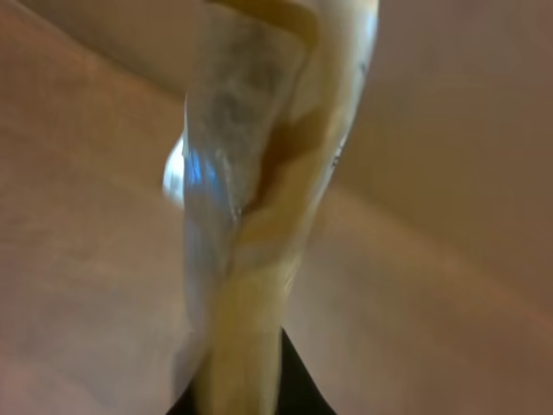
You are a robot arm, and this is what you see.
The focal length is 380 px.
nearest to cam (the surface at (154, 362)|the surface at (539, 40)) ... the surface at (539, 40)
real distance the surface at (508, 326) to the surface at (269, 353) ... 0.557 m
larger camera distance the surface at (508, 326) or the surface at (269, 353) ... the surface at (508, 326)
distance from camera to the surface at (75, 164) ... 0.457 m
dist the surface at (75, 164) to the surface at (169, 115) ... 0.141 m
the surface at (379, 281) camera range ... 0.494 m
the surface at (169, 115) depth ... 0.520 m
